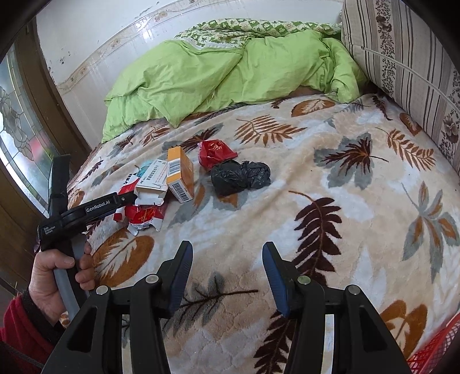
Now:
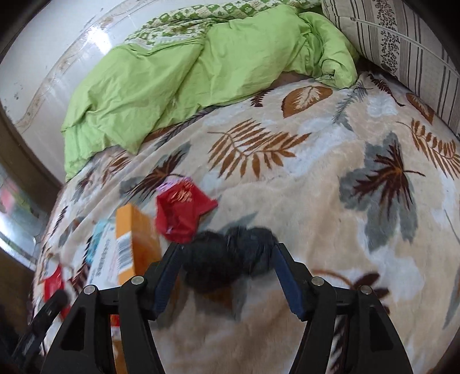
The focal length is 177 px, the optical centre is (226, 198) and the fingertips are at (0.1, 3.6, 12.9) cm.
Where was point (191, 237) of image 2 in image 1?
[221, 162]
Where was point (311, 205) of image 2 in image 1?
[292, 157]
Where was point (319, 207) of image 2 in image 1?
[297, 159]
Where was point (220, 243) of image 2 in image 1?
[237, 165]
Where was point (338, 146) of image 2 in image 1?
[319, 133]
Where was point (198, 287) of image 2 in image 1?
[216, 195]
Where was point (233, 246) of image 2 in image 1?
[244, 167]
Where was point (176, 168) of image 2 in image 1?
[210, 137]
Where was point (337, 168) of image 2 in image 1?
[314, 144]
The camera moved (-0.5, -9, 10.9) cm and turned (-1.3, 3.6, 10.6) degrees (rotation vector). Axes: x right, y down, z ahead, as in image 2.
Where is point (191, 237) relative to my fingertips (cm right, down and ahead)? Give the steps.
Match in image 1: (221, 162)
Lens distortion: small
With the camera's turn undone = (221, 162) rotated by (1.3, -3.6, -10.6) degrees = (203, 160)
Disparity in y = 160 - 237 = -77 px
Pixels from centre = 160 - 198 = -38 px
Depth = (focal length * move down - pixels from centre * move ahead) / disparity = (177 * (-9) - (-38) * 10.9) / (-77) = (-1593 - (-414.2)) / (-77) = -1178.8 / (-77) = 15.3 cm
Right of the camera = (x - centre x) * depth / focal length = (191 - 226) * 15.3 / 177 = -3.0 cm
Down from the camera = (y - centre y) * depth / focal length = (237 - 198) * 15.3 / 177 = 3.4 cm
From the fingertips = (right, down, depth) - fingertips = (-3.0, 3.4, 15.3) - (0.1, 3.6, 12.9) = (-3.1, -0.2, 2.4) cm
Between the fingers? no
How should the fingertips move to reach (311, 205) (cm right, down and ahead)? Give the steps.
Match in image 1: (292, 157)
Lens distortion: too large to triangulate
Estimated depth: about 15.1 cm
Right of the camera: about 7.8 cm
Down from the camera: about 0.7 cm
From the fingertips = (right, down, depth) - fingertips = (7.8, 0.7, 15.1) - (0.1, 3.6, 12.9) = (7.7, -2.9, 2.2) cm
Between the fingers? no
